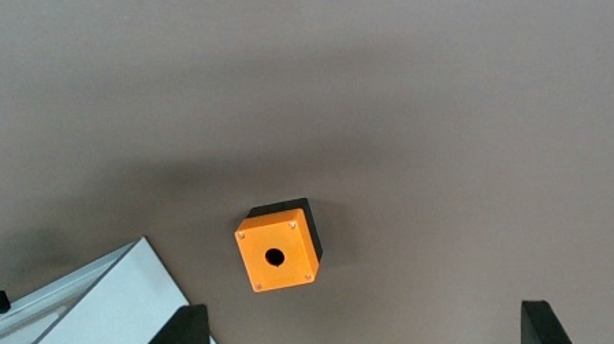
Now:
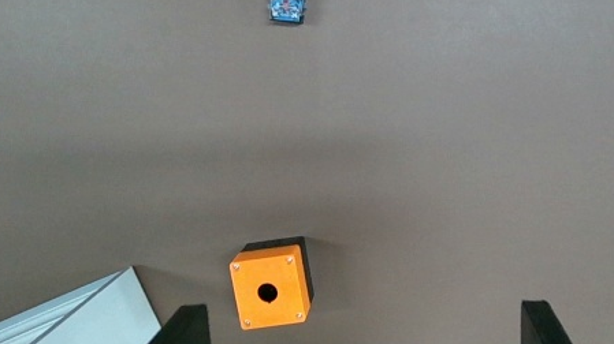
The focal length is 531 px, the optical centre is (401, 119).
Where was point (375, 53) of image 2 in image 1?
[362, 8]
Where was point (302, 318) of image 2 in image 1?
[311, 278]
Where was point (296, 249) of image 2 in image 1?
[298, 213]
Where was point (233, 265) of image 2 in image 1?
[238, 233]
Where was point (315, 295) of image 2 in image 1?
[323, 252]
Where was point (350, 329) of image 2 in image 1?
[361, 282]
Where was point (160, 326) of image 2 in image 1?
[179, 290]
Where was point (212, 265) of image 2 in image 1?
[220, 230]
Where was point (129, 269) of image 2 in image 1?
[141, 239]
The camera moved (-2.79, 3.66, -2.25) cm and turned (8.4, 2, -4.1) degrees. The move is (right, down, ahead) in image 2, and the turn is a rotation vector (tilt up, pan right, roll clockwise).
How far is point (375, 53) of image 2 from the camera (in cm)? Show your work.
Same point in image 1: (362, 8)
Lens distortion: small
With the camera's turn undone = (362, 8) rotated by (-8.4, -2, 4.1) degrees = (349, 84)
Disparity in y = 84 − 53 = 31 px
Pixels from centre = 84 − 119 = -35 px
Depth = (focal length × move down − pixels from centre × move ahead) ÷ disparity = (531 × 3.66 − (-35) × (-2.25)) ÷ 31 = (1943.46 − 78.75) ÷ 31 = 1864.71 ÷ 31 = 60.2 cm
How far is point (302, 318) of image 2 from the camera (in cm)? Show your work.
Same point in image 1: (311, 278)
Lens distortion: small
With the camera's turn undone = (311, 278) rotated by (-8.4, -2, 4.1) degrees = (271, 361)
Disparity in y = 361 − 318 = 43 px
Pixels from centre = 361 − 119 = 242 px
Depth = (focal length × move down − pixels from centre × move ahead) ÷ disparity = (531 × 3.66 − 242 × (-2.25)) ÷ 43 = (1943.46 − (-544.5)) ÷ 43 = 2487.96 ÷ 43 = 57.9 cm
